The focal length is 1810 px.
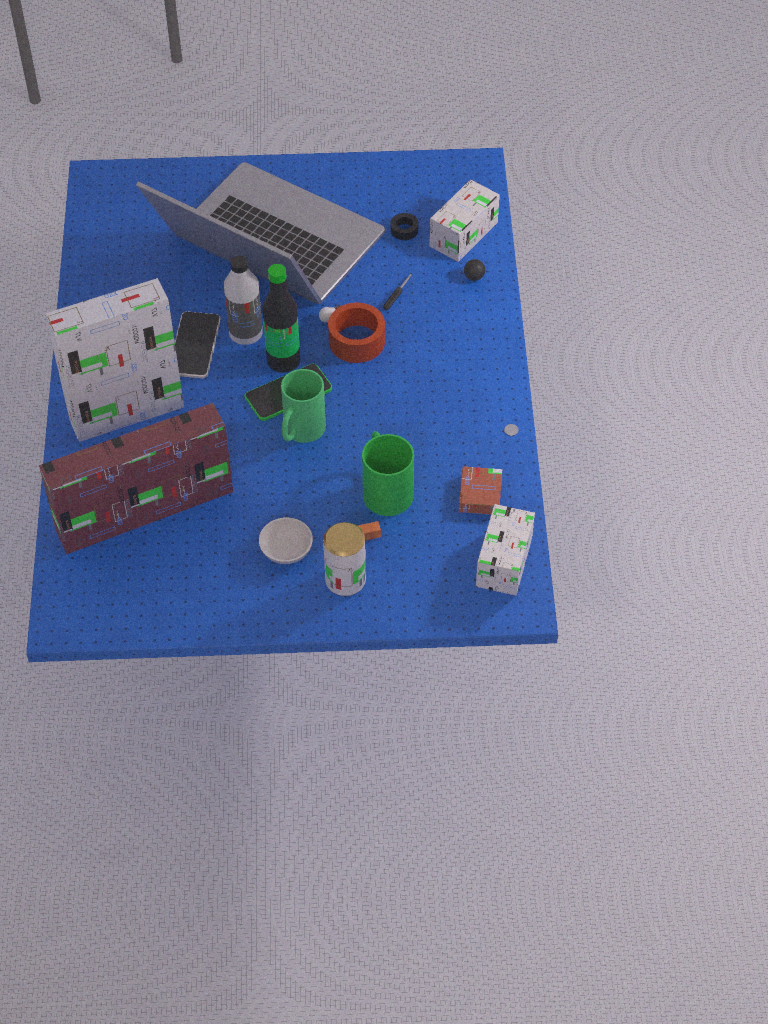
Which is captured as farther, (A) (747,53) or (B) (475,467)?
(A) (747,53)

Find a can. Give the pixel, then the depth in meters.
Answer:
[344,558], 2.843 meters

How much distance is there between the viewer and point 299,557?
2943mm

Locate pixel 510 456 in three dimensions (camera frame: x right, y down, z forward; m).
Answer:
(0.217, -0.095, 3.102)

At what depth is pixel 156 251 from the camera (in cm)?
338.7

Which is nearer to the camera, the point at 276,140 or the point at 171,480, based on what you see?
the point at 171,480

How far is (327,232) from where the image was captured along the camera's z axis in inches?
133.79

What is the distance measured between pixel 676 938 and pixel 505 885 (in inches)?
12.63

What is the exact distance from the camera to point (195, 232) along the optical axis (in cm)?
330.5

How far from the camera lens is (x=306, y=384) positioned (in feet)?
10.172

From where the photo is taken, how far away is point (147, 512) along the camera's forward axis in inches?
117.92

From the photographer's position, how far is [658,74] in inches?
181.67

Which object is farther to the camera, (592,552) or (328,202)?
(592,552)

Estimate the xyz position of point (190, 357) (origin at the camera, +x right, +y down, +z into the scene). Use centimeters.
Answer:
(-34.5, -27.5, 322.4)

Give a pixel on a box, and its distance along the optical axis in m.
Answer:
(479,490), 3.026 m

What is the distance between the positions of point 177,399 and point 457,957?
1111 mm

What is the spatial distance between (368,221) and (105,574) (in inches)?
35.46

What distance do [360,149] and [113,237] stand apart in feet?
3.941

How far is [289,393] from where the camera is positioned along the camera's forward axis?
310.3 cm
